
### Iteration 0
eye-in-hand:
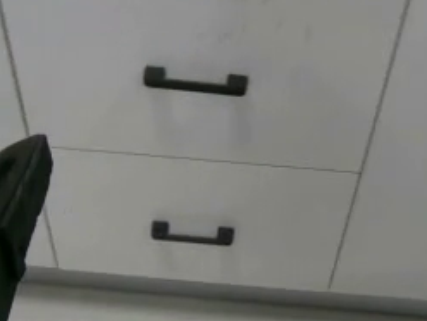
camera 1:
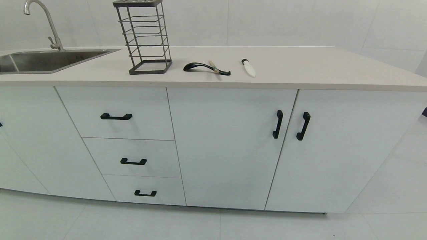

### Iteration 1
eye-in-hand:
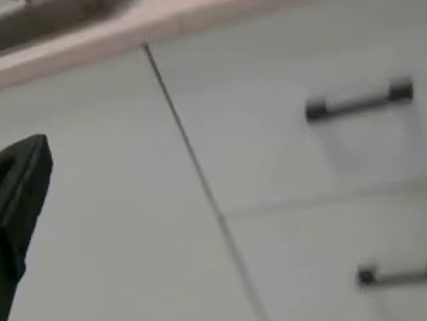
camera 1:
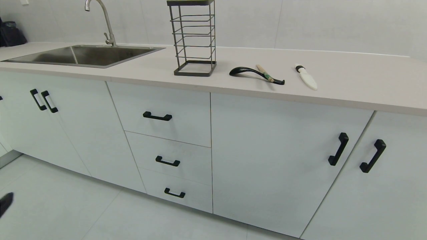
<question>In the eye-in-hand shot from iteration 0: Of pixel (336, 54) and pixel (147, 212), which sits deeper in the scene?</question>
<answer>Pixel (147, 212)</answer>
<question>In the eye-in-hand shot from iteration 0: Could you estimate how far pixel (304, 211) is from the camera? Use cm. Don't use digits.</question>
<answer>Sixty-seven centimetres</answer>
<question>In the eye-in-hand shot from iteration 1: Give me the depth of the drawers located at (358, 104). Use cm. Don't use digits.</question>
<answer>Fifty-three centimetres</answer>
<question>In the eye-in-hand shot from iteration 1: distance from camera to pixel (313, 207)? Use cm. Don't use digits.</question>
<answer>Sixty-two centimetres</answer>
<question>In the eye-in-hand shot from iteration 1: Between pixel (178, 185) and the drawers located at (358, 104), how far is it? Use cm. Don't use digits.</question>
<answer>Twenty-two centimetres</answer>
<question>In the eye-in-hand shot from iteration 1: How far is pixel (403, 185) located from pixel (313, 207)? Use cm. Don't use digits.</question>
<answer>Ten centimetres</answer>
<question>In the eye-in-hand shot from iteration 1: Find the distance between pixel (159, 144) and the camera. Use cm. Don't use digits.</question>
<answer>Sixty-two centimetres</answer>
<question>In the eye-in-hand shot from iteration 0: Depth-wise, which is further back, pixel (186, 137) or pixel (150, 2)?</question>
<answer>Pixel (186, 137)</answer>
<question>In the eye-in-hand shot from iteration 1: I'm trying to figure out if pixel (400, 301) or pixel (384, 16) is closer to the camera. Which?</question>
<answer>Pixel (384, 16)</answer>
